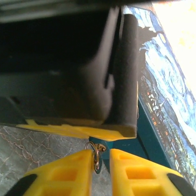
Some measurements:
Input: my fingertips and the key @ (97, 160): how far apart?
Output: The key @ (97, 160) is 0.4 centimeters away.
